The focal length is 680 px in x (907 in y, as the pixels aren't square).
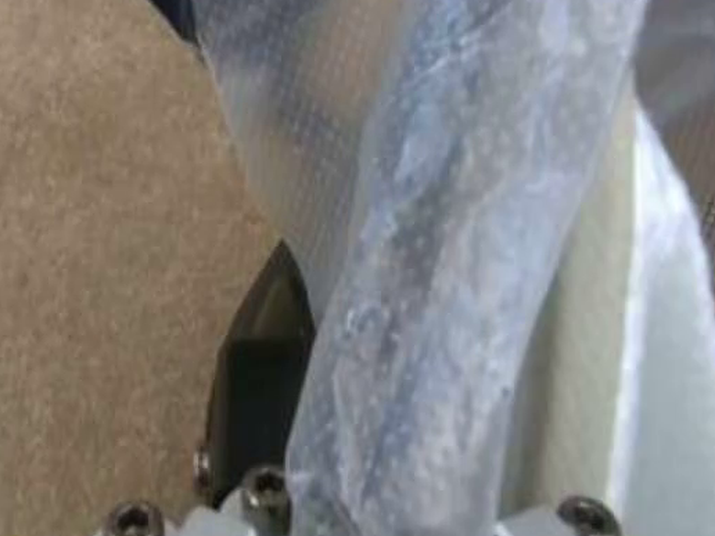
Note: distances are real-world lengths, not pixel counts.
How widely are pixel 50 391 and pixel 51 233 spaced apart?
7.8 centimetres

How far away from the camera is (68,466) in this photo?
346mm

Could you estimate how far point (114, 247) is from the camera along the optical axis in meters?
0.40

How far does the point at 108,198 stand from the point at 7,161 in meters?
0.07

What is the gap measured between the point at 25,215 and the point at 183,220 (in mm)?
97

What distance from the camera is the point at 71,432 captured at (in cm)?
35.3

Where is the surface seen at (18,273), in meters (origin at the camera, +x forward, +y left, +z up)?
(0.376, 0.201, -0.002)

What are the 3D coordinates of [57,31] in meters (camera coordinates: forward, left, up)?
(0.443, 0.204, 0.122)

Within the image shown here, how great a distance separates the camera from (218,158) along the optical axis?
0.44 m

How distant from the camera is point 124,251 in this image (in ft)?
1.31

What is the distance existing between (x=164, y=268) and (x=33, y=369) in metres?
0.09

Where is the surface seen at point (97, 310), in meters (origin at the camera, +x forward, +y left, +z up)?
(0.382, 0.154, -0.019)

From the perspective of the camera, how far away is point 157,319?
15.39 inches

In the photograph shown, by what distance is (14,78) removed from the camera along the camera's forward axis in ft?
1.38

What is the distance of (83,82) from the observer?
0.43 meters

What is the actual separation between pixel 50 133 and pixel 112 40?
0.07 meters

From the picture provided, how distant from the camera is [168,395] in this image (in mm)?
376
